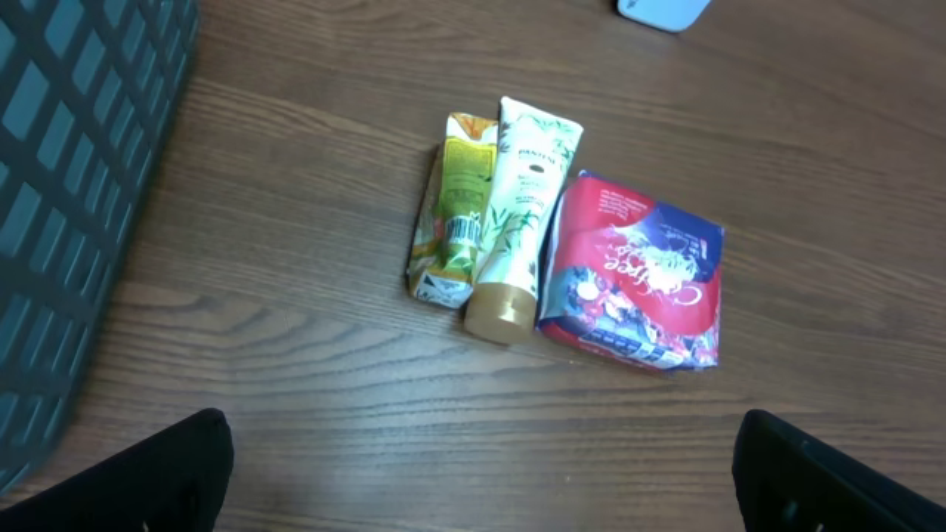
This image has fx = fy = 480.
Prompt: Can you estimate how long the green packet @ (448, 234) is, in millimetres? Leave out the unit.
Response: 139

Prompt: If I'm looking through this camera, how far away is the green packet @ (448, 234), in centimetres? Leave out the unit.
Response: 31.2

